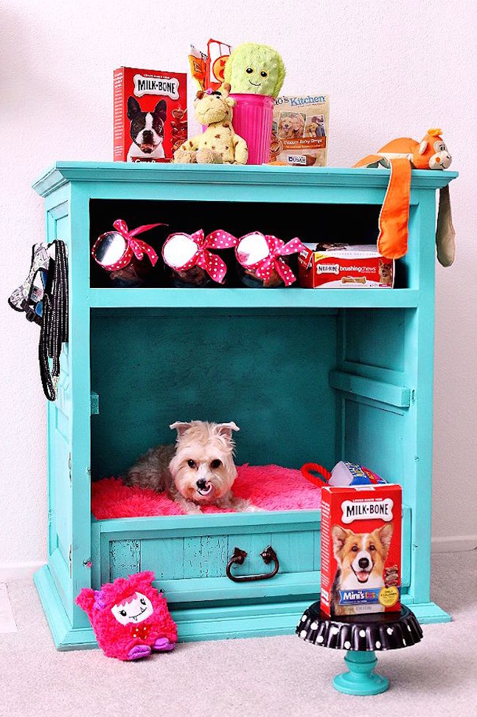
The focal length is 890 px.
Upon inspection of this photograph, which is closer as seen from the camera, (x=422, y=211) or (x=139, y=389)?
(x=422, y=211)

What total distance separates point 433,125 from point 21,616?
170 centimetres

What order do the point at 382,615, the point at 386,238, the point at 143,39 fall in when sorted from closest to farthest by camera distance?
the point at 382,615 < the point at 386,238 < the point at 143,39

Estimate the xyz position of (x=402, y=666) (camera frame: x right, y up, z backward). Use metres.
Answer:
(0.32, -0.59, -1.72)

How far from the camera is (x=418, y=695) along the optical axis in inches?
63.1

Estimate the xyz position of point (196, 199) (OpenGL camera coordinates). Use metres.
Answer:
(-0.09, 0.33, -1.84)

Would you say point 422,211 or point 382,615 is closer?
point 382,615

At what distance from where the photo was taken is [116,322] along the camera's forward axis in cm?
233

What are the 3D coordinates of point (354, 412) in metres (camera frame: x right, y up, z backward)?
(0.30, -0.14, -2.34)

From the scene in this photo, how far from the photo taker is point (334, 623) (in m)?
1.57

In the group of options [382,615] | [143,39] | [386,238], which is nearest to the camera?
[382,615]

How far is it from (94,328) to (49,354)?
0.35m

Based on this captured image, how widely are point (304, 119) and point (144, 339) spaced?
0.69 meters

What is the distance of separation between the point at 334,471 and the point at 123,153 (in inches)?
34.1

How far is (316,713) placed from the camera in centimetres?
153

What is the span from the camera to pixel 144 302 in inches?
72.3

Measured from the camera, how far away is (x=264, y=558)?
1956 mm

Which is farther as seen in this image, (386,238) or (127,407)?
(127,407)

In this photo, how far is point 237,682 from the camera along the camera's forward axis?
166 centimetres

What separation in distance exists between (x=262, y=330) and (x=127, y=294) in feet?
2.18

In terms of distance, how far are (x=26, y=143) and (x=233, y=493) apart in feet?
3.37

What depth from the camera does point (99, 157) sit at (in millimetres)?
2319

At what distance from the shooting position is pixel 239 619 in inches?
75.5
